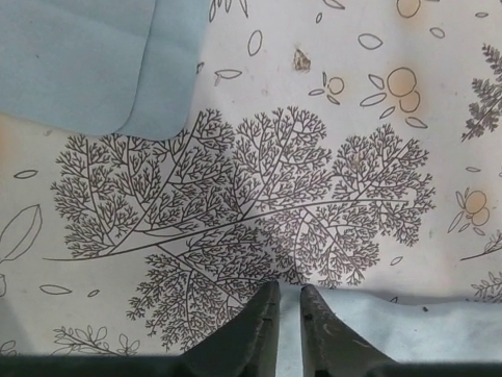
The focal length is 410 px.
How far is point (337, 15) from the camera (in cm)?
12.8
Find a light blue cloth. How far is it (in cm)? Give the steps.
Position in the image: (163, 98)
Opposite edges: (144, 54), (195, 68)
Size in pixels = sqrt((195 - 144)^2 + (68 - 54)^2) = 53 px
Real size ≈ 1.5 cm
Depth = focal length * real size / size in pixels = 410 * 1.5 / 53 = 11.6 cm
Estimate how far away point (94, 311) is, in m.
0.136
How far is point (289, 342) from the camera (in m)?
0.161
